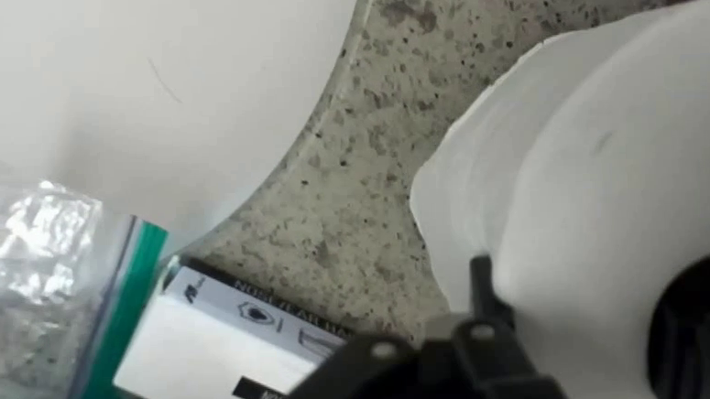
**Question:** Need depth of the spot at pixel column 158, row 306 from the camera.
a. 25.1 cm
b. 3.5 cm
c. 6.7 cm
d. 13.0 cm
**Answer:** a

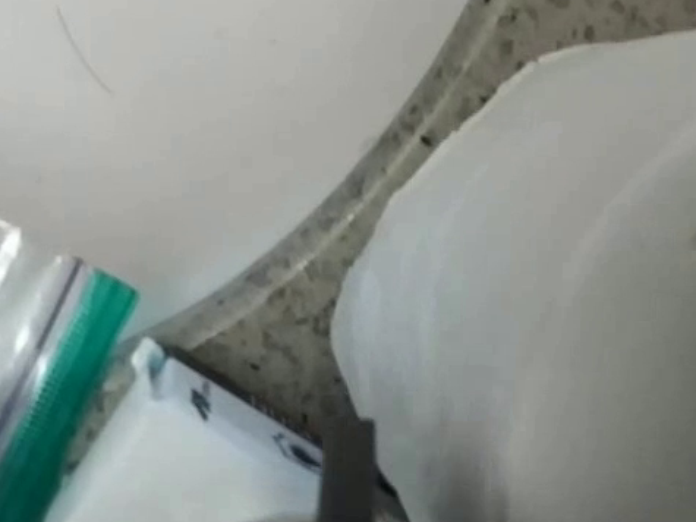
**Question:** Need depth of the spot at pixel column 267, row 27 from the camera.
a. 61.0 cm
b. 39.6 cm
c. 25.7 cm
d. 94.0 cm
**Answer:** c

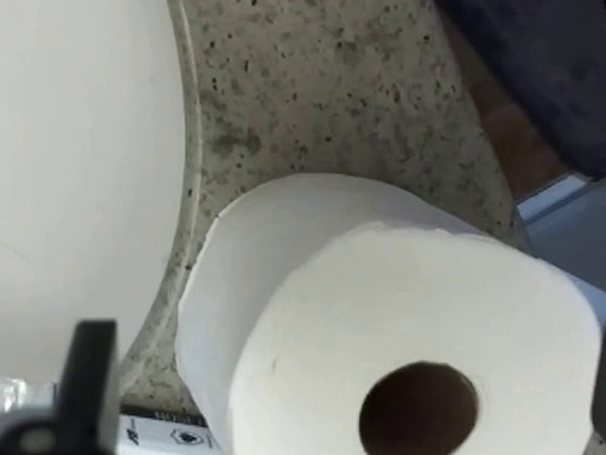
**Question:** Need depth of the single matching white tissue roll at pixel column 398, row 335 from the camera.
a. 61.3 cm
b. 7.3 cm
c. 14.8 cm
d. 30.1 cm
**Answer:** d

